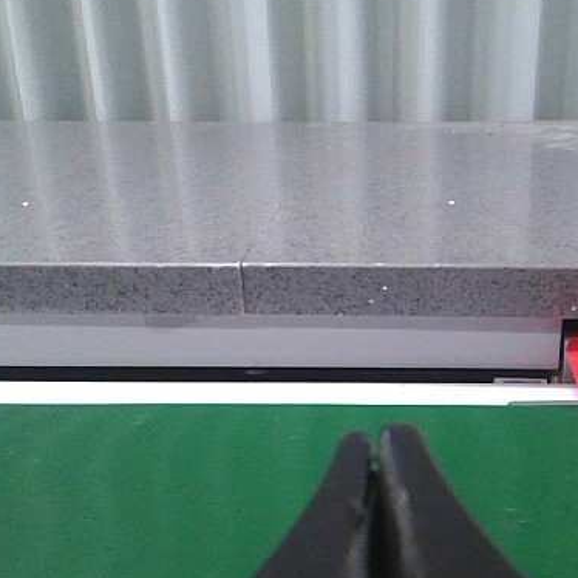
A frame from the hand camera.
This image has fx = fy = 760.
Prompt: lateral delta fingertips to the green conveyor belt
Tell me briefly.
Response: 14.3 cm to the left.

Prompt: if the hand moves 40 cm straight ahead, does it still fall short of the green conveyor belt
Answer yes or no.
Response: no

Prompt: Should the arm shift up or down, in the image from its camera, to be aimed at the green conveyor belt? Answer in a sentence.
Response: Move down in the image.

